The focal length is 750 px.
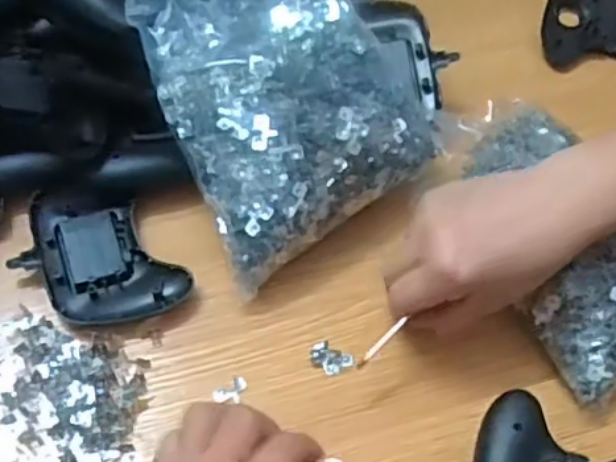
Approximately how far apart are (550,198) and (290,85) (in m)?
0.174

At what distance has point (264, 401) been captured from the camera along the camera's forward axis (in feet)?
1.566

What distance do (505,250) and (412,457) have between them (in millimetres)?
147

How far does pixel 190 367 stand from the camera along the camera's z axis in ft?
1.597

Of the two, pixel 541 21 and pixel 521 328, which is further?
pixel 541 21

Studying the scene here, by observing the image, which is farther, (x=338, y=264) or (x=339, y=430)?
(x=338, y=264)

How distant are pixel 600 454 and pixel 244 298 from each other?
240mm

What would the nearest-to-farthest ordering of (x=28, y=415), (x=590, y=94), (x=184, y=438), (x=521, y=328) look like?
1. (x=184, y=438)
2. (x=28, y=415)
3. (x=521, y=328)
4. (x=590, y=94)

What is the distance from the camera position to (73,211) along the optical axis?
0.527 meters

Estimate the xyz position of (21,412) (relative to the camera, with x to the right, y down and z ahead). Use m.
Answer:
(-0.178, 0.113, 0.459)

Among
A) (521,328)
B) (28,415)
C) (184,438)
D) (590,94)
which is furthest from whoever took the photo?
(590,94)

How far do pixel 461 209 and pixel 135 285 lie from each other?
221 millimetres

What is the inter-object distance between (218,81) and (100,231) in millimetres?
133

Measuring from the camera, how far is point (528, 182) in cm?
42.8

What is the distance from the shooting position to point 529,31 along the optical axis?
66.0 centimetres

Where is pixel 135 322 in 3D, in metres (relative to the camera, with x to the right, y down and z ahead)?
(-0.115, 0.061, 0.495)

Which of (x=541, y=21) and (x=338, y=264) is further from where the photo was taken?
(x=541, y=21)

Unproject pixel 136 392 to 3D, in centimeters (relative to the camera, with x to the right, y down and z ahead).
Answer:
(-10.9, 10.2, 47.1)

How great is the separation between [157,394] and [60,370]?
64 mm

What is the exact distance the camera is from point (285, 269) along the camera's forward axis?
52.5 centimetres

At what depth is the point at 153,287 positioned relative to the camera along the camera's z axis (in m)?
0.503

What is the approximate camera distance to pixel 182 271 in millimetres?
510

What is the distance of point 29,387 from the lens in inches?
18.41
